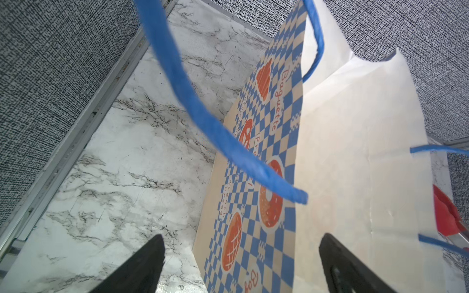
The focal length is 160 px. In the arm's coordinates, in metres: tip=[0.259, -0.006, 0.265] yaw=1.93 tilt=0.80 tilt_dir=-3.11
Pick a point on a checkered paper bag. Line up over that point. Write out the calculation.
Checkered paper bag: pixel (325, 114)
Spot straight below the gripper: (197, 213)
Gap right in the picture ≈ 0.166 m
Gap up in the picture ≈ 0.141 m
Picture right, in the arm's axes = (cos(yaw), sin(yaw)) = (cos(1.93), sin(1.93)) = (-0.352, 0.936)
Picture up, in the arm's axes = (-sin(yaw), cos(yaw)) = (-0.936, -0.352)
Move = gap right × picture right + gap up × picture up = 0.166 × (-0.352, 0.936) + 0.141 × (-0.936, -0.352) = (-0.190, 0.106) m
Target = tip + move = (0.259, -0.006) + (-0.190, 0.106) = (0.069, 0.100) m
Length of the move = √((-0.190)² + 0.106²) = 0.218 m
Lined up already (within 0.02 m)? 0.218 ≥ 0.02, so no
